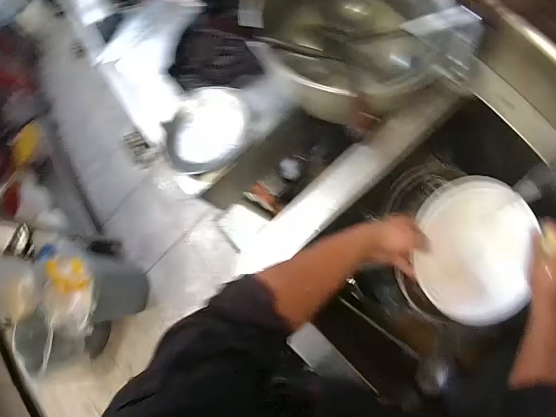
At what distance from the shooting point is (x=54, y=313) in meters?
1.177

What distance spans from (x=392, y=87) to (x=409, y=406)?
2.648 ft

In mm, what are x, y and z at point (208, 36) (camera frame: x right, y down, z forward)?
(-200, -463, 833)

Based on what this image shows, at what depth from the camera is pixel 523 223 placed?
0.437 meters

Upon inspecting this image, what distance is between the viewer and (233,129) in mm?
718

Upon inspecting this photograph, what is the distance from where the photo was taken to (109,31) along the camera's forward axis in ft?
3.233

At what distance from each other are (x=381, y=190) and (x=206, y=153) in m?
0.416

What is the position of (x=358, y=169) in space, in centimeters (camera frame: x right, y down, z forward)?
(14.0, -6.9, 58.4)

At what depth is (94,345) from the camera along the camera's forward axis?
1652 millimetres

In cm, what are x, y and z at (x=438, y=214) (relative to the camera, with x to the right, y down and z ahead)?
(24.9, 0.9, 49.2)

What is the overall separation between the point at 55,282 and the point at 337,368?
1.224m

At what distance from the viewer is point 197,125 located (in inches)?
28.91

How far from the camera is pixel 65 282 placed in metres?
1.170

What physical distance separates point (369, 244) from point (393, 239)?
3.9cm

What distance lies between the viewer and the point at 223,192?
0.886 meters

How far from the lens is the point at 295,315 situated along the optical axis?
0.395 metres

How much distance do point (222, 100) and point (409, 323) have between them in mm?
684
